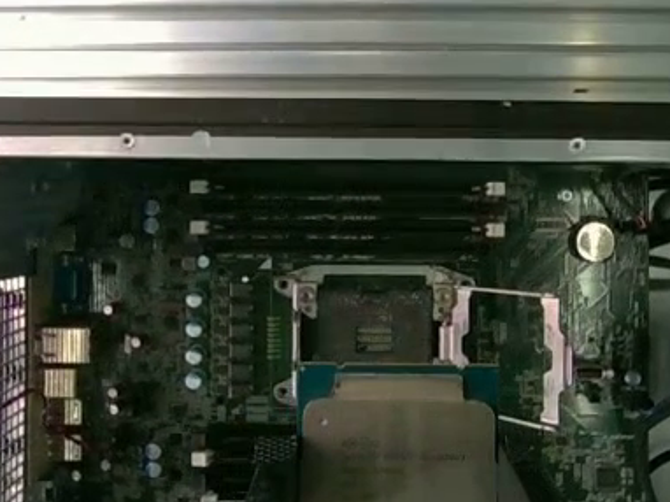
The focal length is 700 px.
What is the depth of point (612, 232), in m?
0.360
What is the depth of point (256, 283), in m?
0.359
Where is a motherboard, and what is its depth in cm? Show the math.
Location: (202, 279)
Opposite edges: (39, 349), (646, 349)
Apparent size = 646 − 39 = 607 px
Real size ≈ 30.2 cm
Distance = focal length × real size ÷ apparent size = 700 × 30.2 ÷ 607 = 34.8 cm
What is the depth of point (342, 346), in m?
0.357
